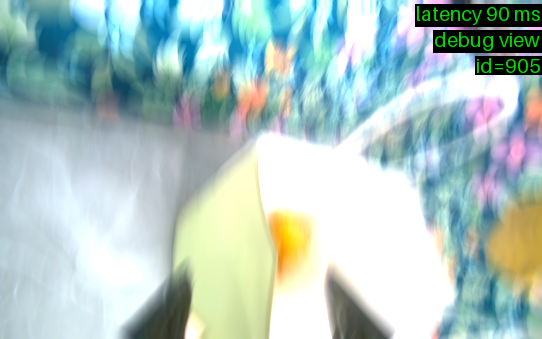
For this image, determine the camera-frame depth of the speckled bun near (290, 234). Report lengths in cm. around 28.7 cm
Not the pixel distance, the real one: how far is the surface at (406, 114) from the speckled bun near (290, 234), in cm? around 63.3 cm
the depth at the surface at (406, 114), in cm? around 63.8 cm
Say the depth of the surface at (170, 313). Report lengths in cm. around 6.4 cm
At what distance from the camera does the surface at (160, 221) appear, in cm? around 30.7 cm
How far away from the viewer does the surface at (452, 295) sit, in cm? around 17.5 cm
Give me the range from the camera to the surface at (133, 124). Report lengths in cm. around 33.5 cm
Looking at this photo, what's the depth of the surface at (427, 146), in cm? around 64.5 cm
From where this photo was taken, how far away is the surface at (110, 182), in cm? around 28.9 cm
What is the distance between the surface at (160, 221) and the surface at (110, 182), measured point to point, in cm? around 9.3 cm
